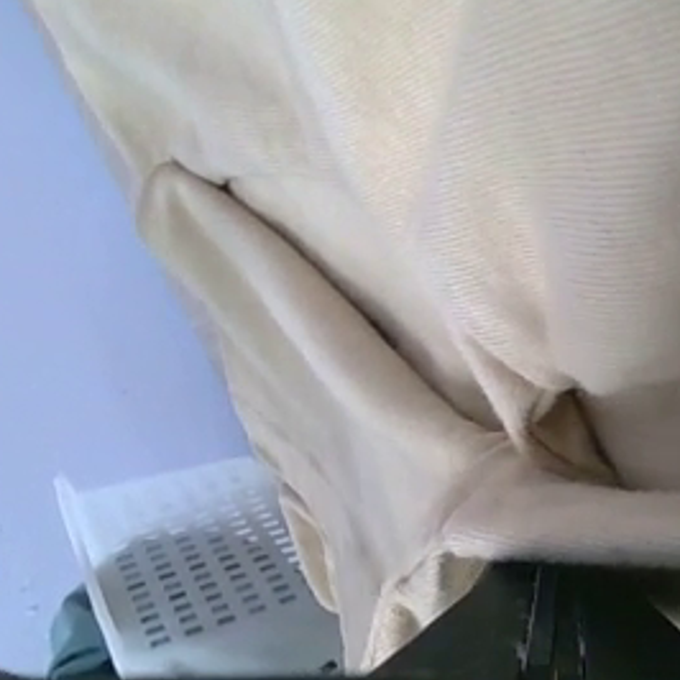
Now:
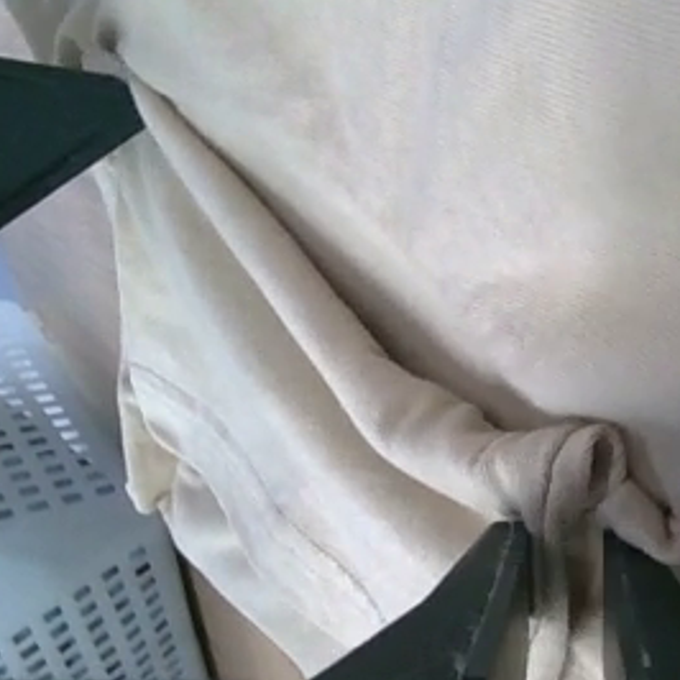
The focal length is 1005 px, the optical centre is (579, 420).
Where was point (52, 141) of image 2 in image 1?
moved
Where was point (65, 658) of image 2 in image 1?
out of view
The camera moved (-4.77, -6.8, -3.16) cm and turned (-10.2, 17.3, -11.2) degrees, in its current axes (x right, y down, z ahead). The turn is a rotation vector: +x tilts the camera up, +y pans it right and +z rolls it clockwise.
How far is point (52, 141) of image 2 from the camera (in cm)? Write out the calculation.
In image 1: it moved, so can't triangulate
Depth by eye ≈ 21.8 cm
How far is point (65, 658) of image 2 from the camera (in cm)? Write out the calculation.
In image 1: out of view, so can't triangulate
Depth by eye ≈ 42.0 cm
